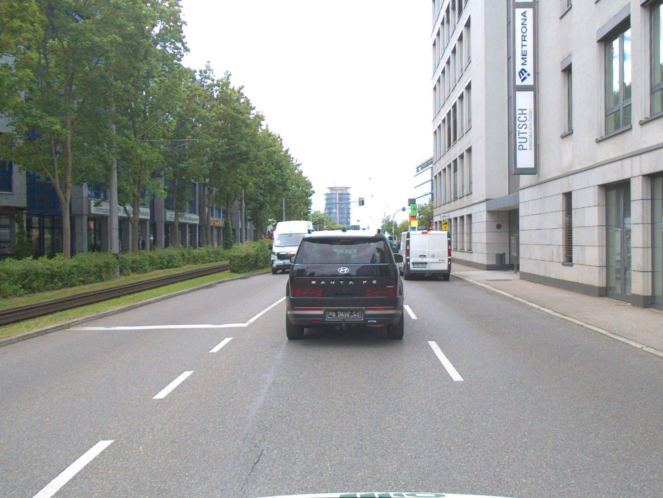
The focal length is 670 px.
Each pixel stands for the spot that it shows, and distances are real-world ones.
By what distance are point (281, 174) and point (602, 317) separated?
6351 cm

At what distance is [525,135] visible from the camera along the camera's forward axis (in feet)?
74.2

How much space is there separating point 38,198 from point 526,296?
2771 cm

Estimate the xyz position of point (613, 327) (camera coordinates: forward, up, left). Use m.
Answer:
(11.69, -1.33, -4.99)

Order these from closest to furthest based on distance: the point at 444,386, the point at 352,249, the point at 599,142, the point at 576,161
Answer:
the point at 444,386 < the point at 352,249 < the point at 599,142 < the point at 576,161

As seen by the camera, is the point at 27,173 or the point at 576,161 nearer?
the point at 576,161

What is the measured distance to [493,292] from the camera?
810 inches

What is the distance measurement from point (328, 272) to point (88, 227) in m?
39.0

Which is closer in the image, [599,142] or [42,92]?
[599,142]

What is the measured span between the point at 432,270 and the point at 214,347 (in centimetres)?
1694

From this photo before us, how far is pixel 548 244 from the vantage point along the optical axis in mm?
21746

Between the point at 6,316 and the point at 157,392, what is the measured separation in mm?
12469

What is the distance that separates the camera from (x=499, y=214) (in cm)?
3227

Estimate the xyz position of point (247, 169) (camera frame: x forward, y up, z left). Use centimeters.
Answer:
(5902, 668, 734)

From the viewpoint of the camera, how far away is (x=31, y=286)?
21.4m

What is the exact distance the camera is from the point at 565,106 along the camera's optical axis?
2007 cm

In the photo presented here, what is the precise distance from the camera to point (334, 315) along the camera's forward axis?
9659 millimetres

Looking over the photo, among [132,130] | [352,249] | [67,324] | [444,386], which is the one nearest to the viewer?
[444,386]

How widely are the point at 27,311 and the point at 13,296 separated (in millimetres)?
1900

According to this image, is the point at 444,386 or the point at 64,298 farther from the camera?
the point at 64,298

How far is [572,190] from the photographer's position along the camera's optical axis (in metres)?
19.1

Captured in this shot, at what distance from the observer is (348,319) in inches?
377

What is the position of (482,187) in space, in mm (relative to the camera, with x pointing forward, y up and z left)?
(33203, 2908, -7549)
